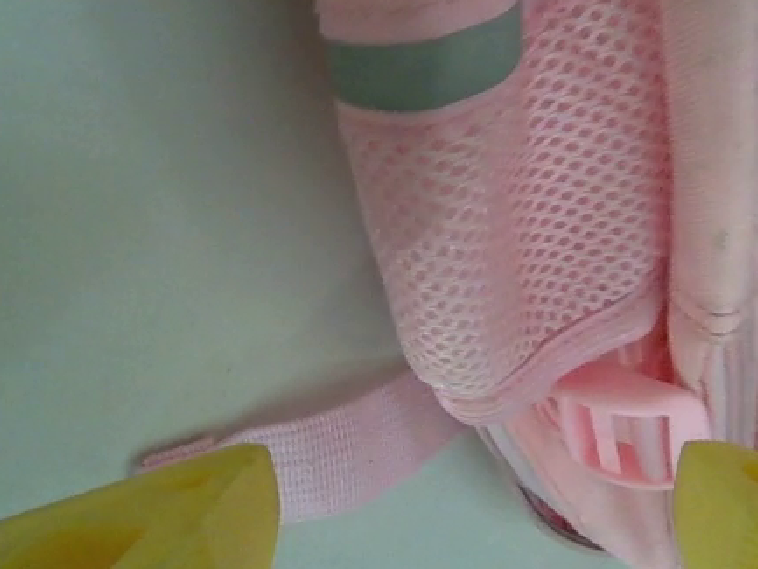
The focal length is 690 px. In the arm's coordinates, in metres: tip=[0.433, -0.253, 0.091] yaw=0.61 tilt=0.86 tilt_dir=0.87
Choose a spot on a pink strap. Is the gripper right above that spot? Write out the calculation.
Pink strap: pixel (333, 442)
Spot straight below the gripper: (227, 347)
Gap right in the picture ≈ 0.023 m
Gap up in the picture ≈ -0.032 m
Picture right, in the arm's axes = (cos(yaw), sin(yaw)) = (cos(0.61), sin(0.61)) = (0.820, 0.573)
Picture up, in the arm's axes = (-sin(yaw), cos(yaw)) = (-0.573, 0.820)
Move = gap right · picture right + gap up · picture up = 0.023 · (0.820, 0.573) + (-0.032) · (-0.573, 0.820) = (0.037, -0.013) m
Target = tip + move = (0.433, -0.253) + (0.037, -0.013) = (0.470, -0.266) m
Length of the move = √(0.037² + (-0.013)²) = 0.039 m
Lined up (within 0.02 m)? 0.039 ≥ 0.02, so no
